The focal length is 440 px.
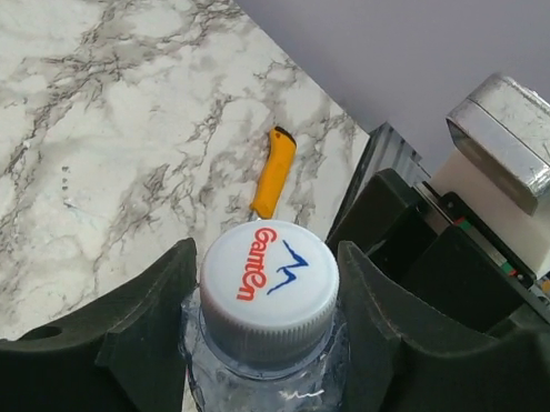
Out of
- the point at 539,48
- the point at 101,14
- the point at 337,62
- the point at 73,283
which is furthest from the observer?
the point at 337,62

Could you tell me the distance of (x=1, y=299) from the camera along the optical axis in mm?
334

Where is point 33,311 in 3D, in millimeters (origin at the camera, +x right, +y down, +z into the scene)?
(-188, 82, 344)

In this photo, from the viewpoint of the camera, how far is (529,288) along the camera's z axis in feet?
0.561

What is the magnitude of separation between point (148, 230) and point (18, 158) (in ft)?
0.416

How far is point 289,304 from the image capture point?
102mm

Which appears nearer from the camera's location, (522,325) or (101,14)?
(522,325)

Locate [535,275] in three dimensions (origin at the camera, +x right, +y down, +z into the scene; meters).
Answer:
(0.103, 0.028, 0.168)

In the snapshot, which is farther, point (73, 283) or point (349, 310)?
point (73, 283)

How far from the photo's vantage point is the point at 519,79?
1.922 ft

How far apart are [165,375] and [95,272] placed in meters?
0.309

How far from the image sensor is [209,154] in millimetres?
497

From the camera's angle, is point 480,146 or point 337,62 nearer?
point 480,146

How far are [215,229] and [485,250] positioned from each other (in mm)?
328

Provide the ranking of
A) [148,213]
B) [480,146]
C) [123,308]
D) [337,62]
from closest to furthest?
[123,308], [480,146], [148,213], [337,62]

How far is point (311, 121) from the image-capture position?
0.625 metres

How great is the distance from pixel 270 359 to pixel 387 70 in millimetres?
624

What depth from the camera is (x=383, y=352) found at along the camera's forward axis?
68 millimetres

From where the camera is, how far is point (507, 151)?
0.444 feet

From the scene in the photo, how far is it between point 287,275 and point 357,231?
0.308 ft

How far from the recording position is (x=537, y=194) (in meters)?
0.132

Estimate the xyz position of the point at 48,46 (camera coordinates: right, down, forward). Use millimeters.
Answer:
(-225, -159, 433)

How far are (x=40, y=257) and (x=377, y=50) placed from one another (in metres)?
0.520
